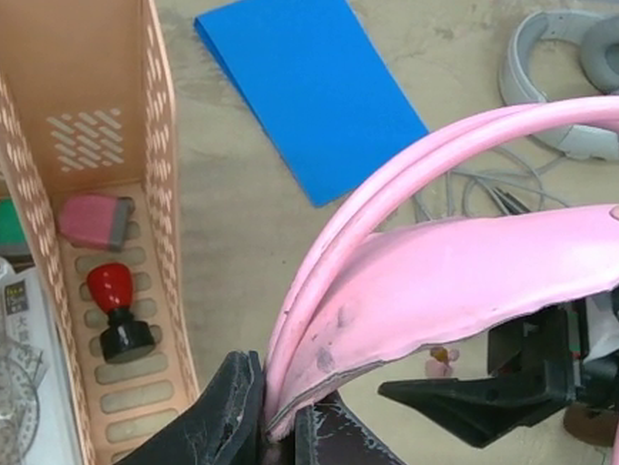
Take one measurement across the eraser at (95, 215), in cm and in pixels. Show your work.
Physical size ≈ 4.6 cm
Endpoints: (91, 247), (98, 194)
Size in the image = sqrt((98 - 91)^2 + (247 - 194)^2) = 53 px
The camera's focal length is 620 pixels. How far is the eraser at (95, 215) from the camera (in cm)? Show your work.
Distance from the camera = focal length * physical size / size in the image = 620 * 4.6 / 53 = 53.8 cm
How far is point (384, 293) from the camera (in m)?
0.120
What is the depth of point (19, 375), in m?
0.461
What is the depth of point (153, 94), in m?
0.356
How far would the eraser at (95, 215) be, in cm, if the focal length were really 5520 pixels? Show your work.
Distance from the camera = focal length * physical size / size in the image = 5520 * 4.6 / 53 = 479.1 cm
